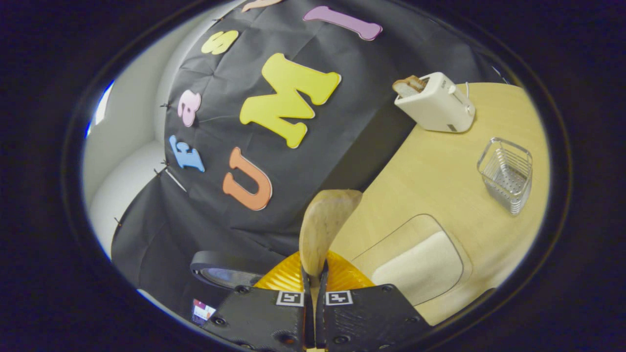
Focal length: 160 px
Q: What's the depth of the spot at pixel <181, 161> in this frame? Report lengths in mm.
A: 748mm.
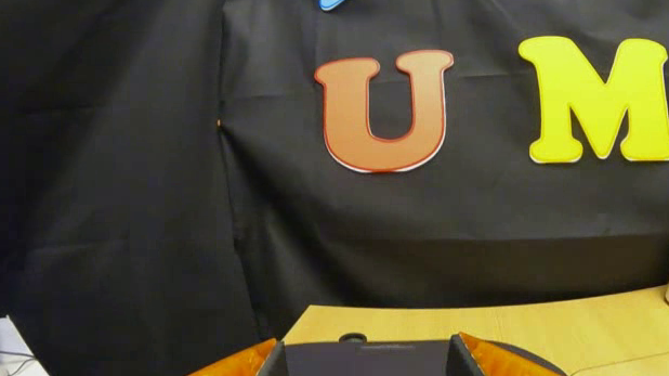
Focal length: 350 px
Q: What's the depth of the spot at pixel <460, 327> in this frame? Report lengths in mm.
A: 590mm.
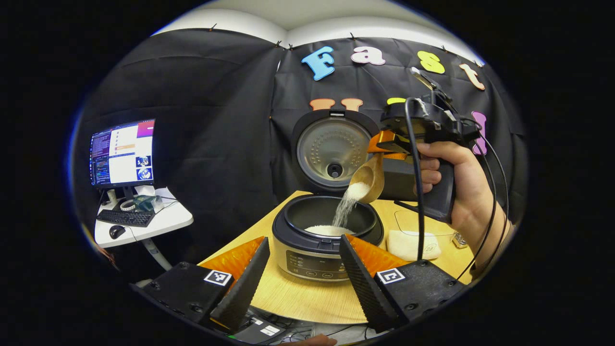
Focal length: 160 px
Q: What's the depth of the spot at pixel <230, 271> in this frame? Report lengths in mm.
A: 72mm.
